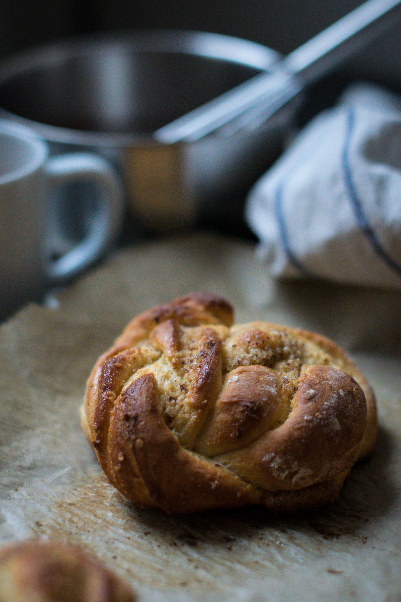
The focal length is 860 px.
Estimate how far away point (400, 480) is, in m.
0.330
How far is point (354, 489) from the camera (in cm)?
32.9
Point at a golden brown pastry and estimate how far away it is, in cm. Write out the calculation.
Position in the image: (226, 410)
Opposite edges: (86, 396), (375, 427)
Apparent size = √((375 - 86)² + (427 - 396)²) = 291 px
Physical size ≈ 10.8 cm
Depth = focal length · physical size / apparent size = 860 · 10.8 / 291 = 31.9 cm
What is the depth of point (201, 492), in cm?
30.8
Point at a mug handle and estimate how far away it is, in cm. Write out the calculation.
Position in the image: (101, 217)
Opposite edges: (81, 270), (89, 153)
Apparent size = √((89 - 81)² + (270 - 153)²) = 117 px
Physical size ≈ 5.9 cm
Depth = focal length · physical size / apparent size = 860 · 5.9 / 117 = 43.4 cm
